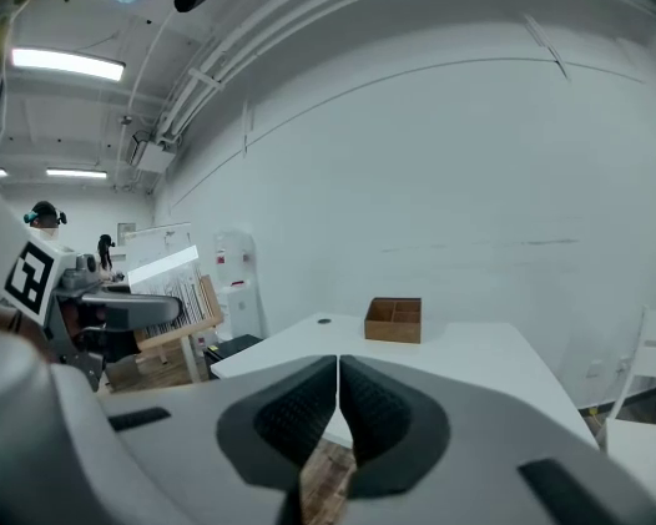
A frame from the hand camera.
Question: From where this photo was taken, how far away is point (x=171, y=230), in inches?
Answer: That's 8.5 in.

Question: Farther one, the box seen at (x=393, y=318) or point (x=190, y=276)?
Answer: The box seen at (x=393, y=318) is the farther one.

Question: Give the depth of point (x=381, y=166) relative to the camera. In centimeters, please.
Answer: Estimated at 92.8 cm.

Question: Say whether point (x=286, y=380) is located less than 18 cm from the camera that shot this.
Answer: Yes.

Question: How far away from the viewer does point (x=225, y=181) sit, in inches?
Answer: That's 68.0 in.

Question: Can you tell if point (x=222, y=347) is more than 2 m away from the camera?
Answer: No.

